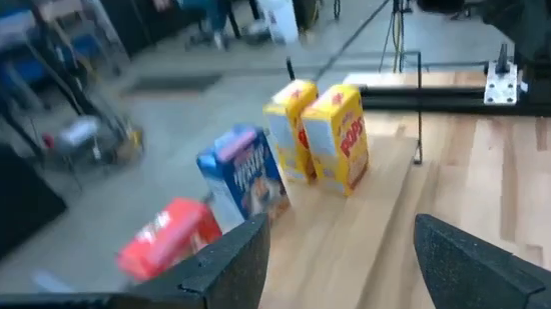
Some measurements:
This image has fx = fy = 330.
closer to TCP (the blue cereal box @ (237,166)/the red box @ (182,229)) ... the red box
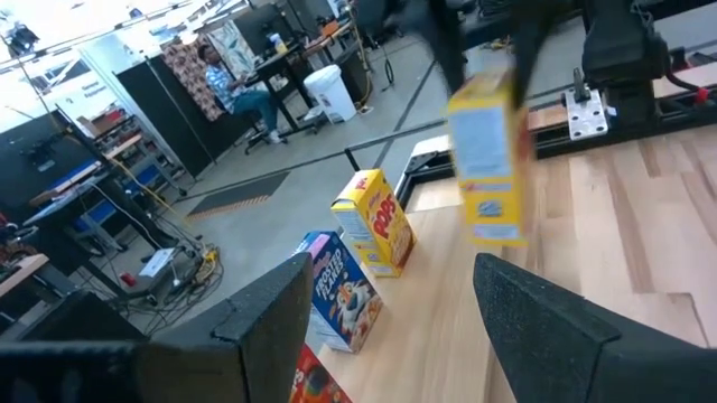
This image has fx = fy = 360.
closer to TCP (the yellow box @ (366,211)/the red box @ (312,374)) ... the red box
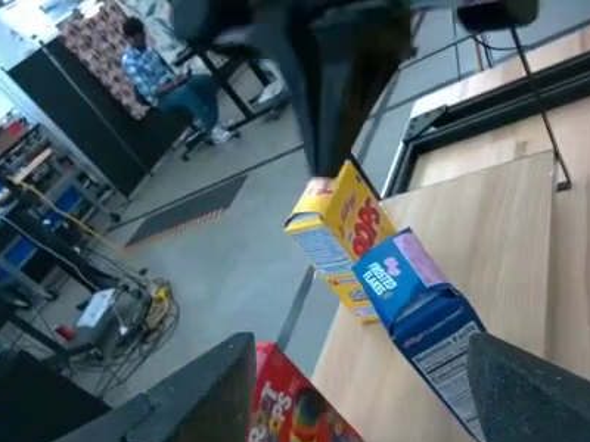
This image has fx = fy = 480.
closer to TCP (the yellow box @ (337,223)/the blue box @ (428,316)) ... the blue box
